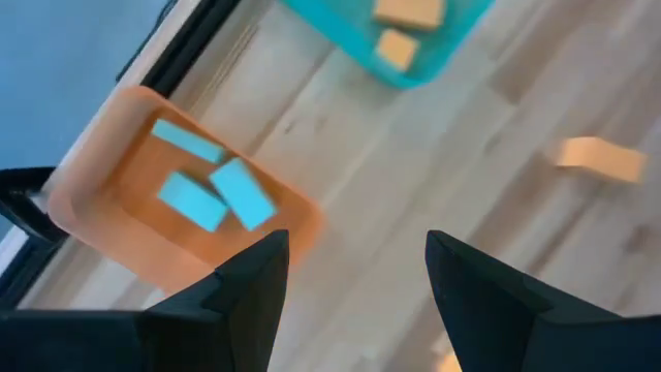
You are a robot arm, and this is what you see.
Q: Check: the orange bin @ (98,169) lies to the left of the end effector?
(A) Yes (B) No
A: (A)
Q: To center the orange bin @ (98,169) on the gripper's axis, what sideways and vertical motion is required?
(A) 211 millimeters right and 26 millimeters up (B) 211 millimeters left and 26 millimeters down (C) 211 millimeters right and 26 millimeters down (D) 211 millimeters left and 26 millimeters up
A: (B)
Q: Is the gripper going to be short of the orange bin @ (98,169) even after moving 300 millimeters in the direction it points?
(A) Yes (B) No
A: (B)
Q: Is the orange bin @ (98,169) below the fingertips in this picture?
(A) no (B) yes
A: (A)
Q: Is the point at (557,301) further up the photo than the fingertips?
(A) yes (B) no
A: (B)
